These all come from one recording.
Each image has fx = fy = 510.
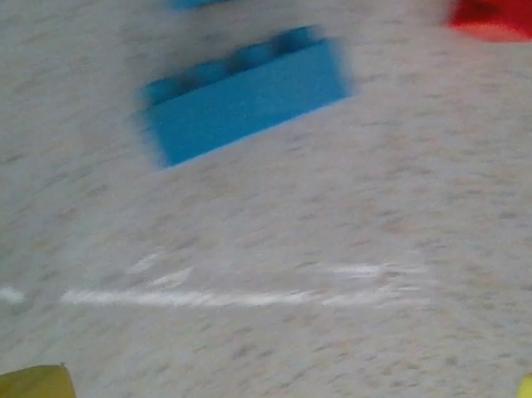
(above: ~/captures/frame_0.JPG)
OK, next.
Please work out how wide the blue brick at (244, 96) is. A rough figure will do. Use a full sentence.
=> To fit around the blue brick at (244, 96), the fingers should spread 26 mm.
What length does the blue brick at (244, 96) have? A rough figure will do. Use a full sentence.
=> From one end to the other, the blue brick at (244, 96) is roughly 61 mm.
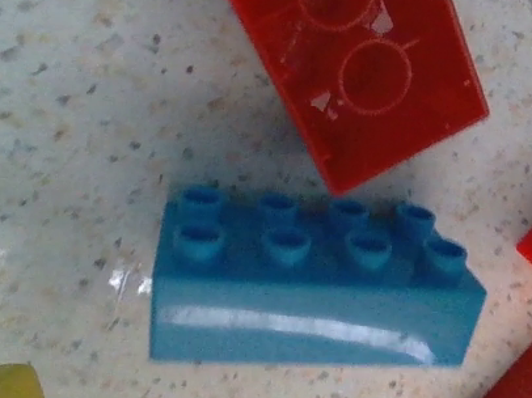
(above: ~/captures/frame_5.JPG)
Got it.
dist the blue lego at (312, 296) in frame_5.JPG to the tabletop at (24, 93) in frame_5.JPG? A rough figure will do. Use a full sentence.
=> The real-world distance between the blue lego at (312, 296) in frame_5.JPG and the tabletop at (24, 93) in frame_5.JPG is approximately 69 mm.
